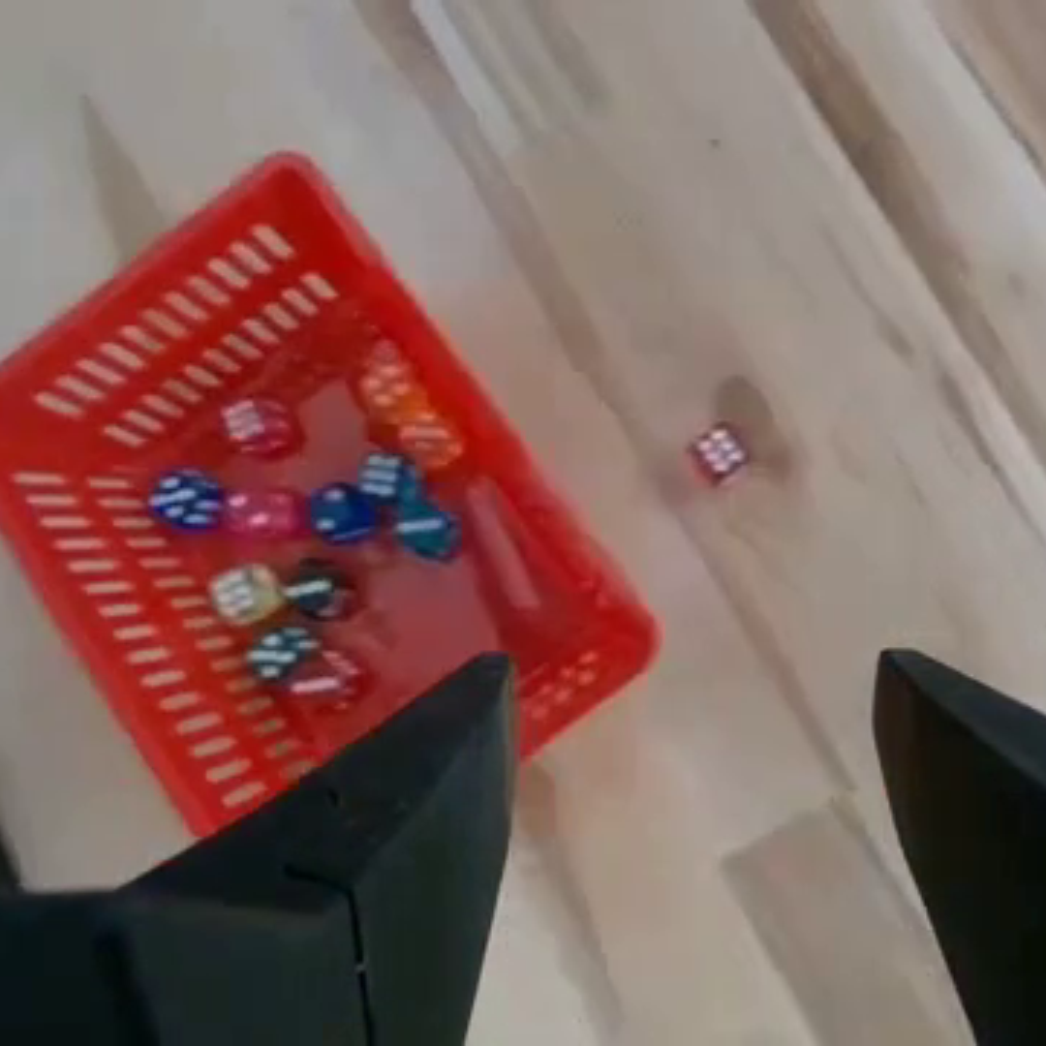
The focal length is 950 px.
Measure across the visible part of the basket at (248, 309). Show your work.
Actual size ≈ 11.2 cm
Edge pixels: (100, 682), (481, 396)
Size in the image = √((481 − 100)² + (682 − 396)²) = 476 px
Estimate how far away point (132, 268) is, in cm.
22.9
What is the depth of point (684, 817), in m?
0.262
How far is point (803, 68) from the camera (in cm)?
28.1
